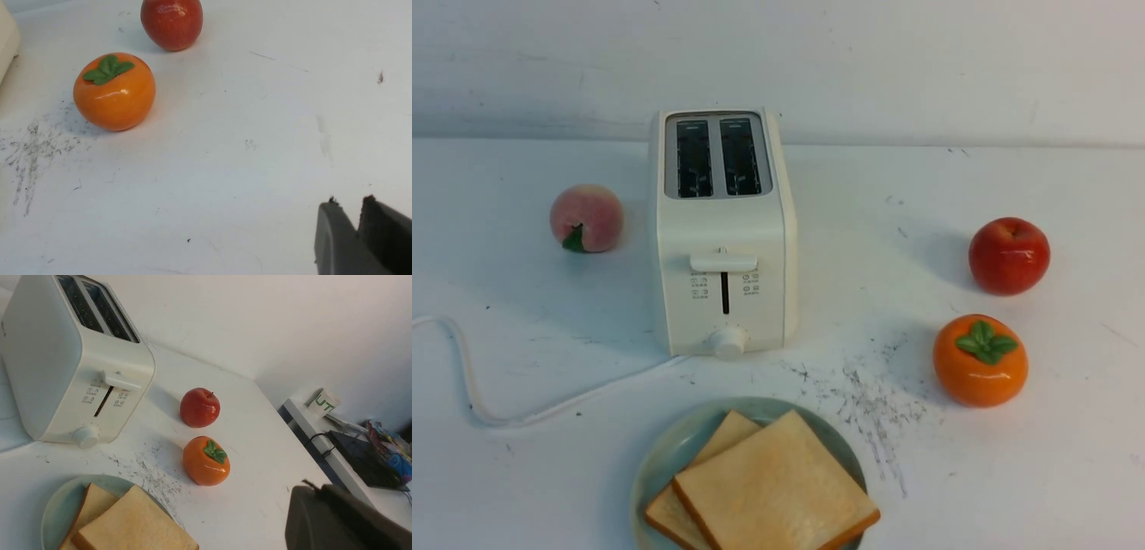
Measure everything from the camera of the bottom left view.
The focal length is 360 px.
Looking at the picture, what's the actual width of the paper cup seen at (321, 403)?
9.4 centimeters.

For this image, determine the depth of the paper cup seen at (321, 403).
134.8 centimeters.

